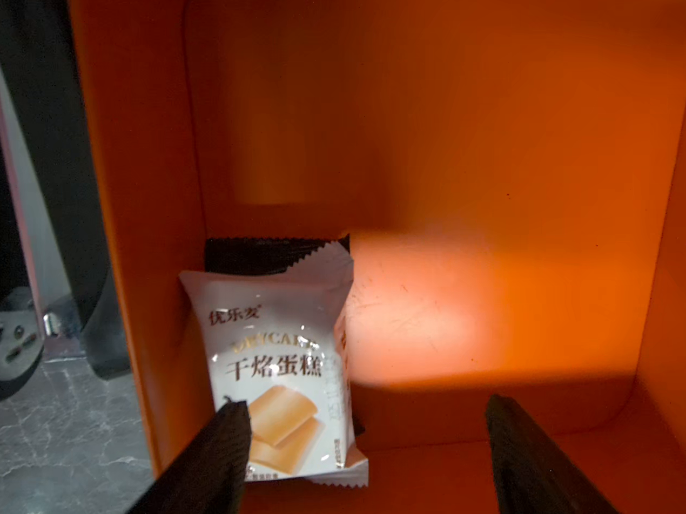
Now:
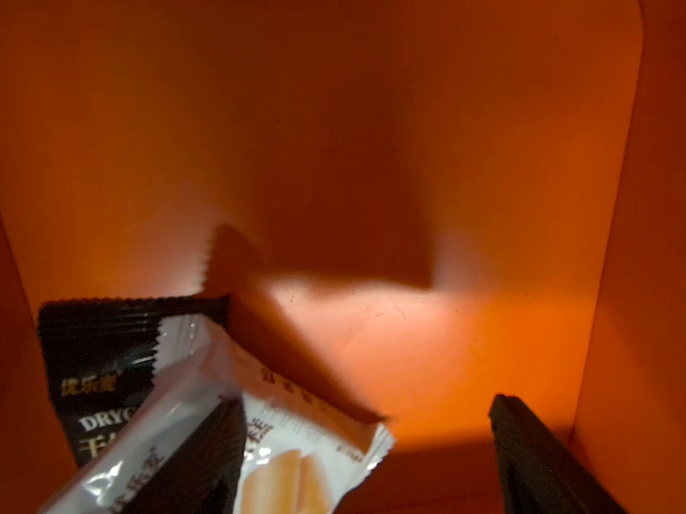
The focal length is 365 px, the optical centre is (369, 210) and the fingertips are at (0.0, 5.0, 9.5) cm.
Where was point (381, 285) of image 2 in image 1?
[471, 240]
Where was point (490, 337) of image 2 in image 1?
[564, 290]
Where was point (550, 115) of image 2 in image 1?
[619, 102]
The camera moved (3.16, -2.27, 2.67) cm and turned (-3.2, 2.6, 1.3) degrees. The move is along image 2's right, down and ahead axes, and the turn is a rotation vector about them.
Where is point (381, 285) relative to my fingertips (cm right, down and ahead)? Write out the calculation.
Match in image 1: (471, 240)
Lens distortion: small
Without the rotation = (471, 240) rotated by (3.2, -2.6, -1.3) degrees = (454, 217)
Disparity in x = 454 − 381 = 73 px
Pixels from centre = 454 − 369 = 85 px
Depth = (focal length × move right − pixels from centre × move ahead) / disparity = (365 × 3.16 − 85 × 2.67) / 73 = (1153.4 − 226.95) / 73 = 926.45 / 73 = 12.7 cm
Right of the camera ≈ 0.4 cm
Down from the camera ≈ 2.4 cm
From the fingertips = (right, down, depth) − fingertips = (0.4, 2.4, 12.7) − (0.0, 5.0, 9.5) = (0.4, -2.6, 3.2) cm
Between the fingers? no
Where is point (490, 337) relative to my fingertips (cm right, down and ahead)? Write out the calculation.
Match in image 1: (564, 290)
Lens distortion: small
Without the rotation = (564, 290) rotated by (3.2, -2.6, -1.3) degrees = (543, 263)
Disparity in y = 263 − 337 = -74 px
Pixels from centre = 263 − 210 = 53 px
Depth = (focal length × move down − pixels from centre × move ahead) / disparity = (365 × (-2.27) − 53 × 2.67) / (-74) = (-828.55 − 141.51) / (-74) = -970.06 / (-74) = 13.1 cm
Right of the camera ≈ 4.4 cm
Down from the camera ≈ 4.3 cm
From the fingertips = (right, down, depth) − fingertips = (4.4, 4.3, 13.1) − (0.0, 5.0, 9.5) = (4.4, -0.7, 3.6) cm
Between the fingers? no
